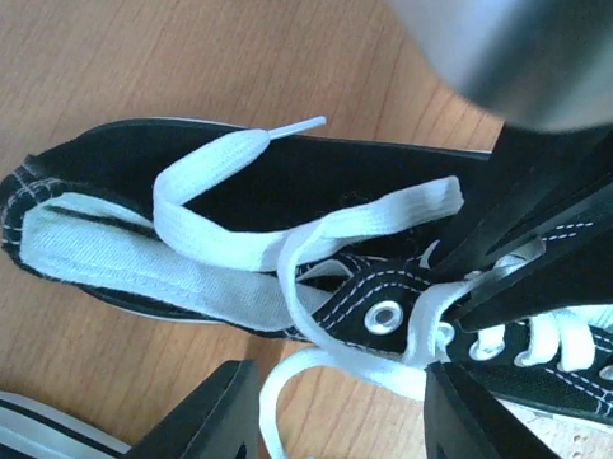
<question>Give the lateral move that would center the gripper on the shoe seen at (x=280, y=234).</question>
<answer>Left by 0.014 m</answer>
<question>Give the lateral move that would center the gripper on the metal eyelet seen at (x=384, y=317).</question>
<answer>Right by 0.011 m</answer>
<question>Vertical misalignment, gripper frame, to the shoe seen at (x=280, y=234): how much and which way?</question>
<answer>Up by 0.018 m</answer>
<question>What's the approach distance from the fingertips to the shoe seen at (x=280, y=234)?</question>
<answer>0.031 m</answer>
<question>How far ahead, along the approach direction, is the metal eyelet seen at (x=384, y=317) from the gripper fingers?</question>
<answer>0.030 m</answer>
